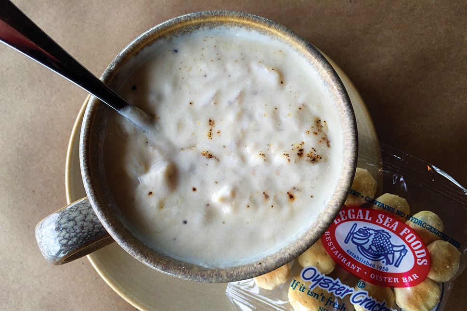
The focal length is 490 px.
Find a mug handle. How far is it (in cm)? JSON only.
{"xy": [71, 233], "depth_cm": 18.7}
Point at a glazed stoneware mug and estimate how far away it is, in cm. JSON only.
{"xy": [129, 78], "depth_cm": 20.0}
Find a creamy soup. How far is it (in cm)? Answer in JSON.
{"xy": [223, 146], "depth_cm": 19.3}
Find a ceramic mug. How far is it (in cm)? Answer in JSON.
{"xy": [112, 222], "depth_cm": 18.5}
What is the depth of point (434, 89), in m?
0.27
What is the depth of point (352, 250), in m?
0.24
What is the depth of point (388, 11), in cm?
27.0
